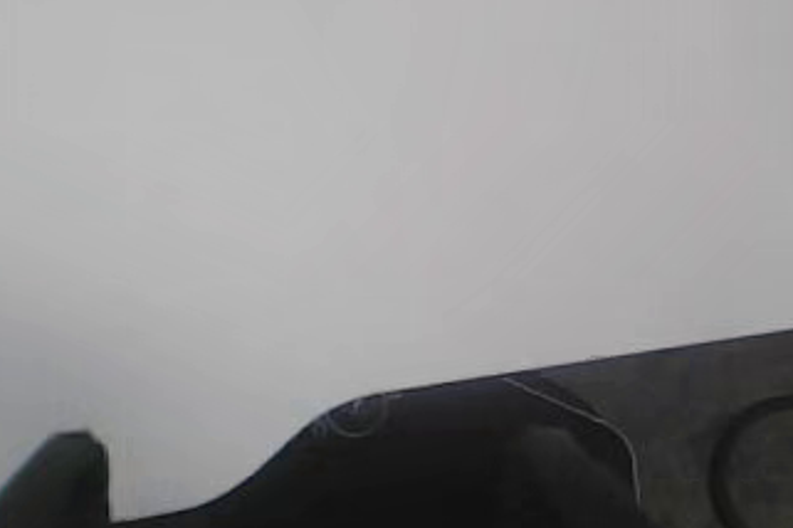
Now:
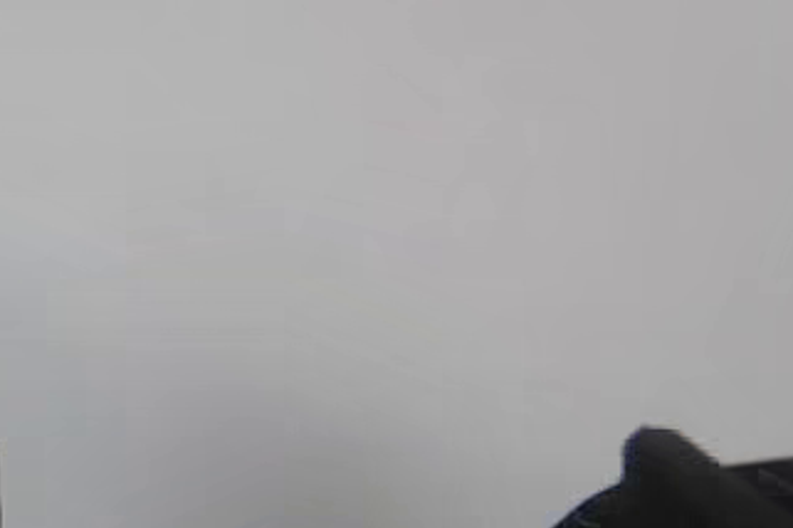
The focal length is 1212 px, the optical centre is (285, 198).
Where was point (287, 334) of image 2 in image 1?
[29, 245]
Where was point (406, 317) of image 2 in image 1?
[155, 228]
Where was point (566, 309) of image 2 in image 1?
[318, 222]
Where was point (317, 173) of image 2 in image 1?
[64, 76]
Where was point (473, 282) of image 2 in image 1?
[225, 193]
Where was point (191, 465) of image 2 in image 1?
out of view
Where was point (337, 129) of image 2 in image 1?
[86, 30]
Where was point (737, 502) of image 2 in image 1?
on the gripper
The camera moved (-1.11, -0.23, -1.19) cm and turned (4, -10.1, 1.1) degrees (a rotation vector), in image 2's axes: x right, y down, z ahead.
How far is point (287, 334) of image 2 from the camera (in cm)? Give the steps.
In image 1: (29, 245)
Lens distortion: small
With the camera's turn undone = (29, 245) rotated by (-4, 10.1, -1.1) degrees = (247, 331)
Shift in x = 247 - 287 = -40 px
Pixels from centre = 247 - 285 = -38 px
Depth = (focal length × move right - pixels from centre × move ahead) / shift = (1212 × (-1.11) - (-38) × (-1.19)) / (-40) = (-1345.32 - 45.22) / (-40) = -1390.54 / (-40) = 34.8 cm
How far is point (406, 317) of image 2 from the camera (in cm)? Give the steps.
In image 1: (155, 228)
Lens distortion: small
With the camera's turn undone = (155, 228) rotated by (-4, 10.1, -1.1) degrees = (371, 313)
Shift in x = 371 - 406 = -35 px
Pixels from centre = 371 - 285 = 86 px
Depth = (focal length × move right - pixels from centre × move ahead) / shift = (1212 × (-1.11) - 86 × (-1.19)) / (-35) = (-1345.32 - (-102.34)) / (-35) = -1242.98 / (-35) = 35.5 cm
